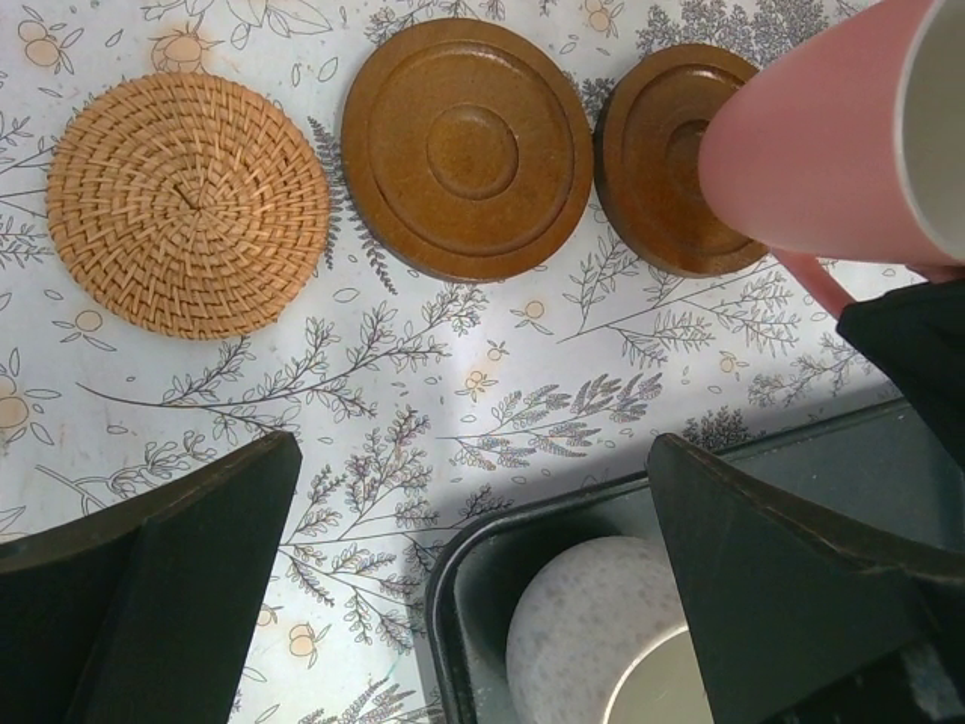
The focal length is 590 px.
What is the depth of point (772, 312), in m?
0.30
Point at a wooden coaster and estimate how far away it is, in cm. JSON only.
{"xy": [656, 168], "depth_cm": 27.2}
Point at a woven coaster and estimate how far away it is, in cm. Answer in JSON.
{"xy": [189, 204], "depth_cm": 21.8}
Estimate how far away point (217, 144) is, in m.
0.22
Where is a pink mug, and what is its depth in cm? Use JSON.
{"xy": [814, 151], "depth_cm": 17.6}
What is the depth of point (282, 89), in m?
0.23
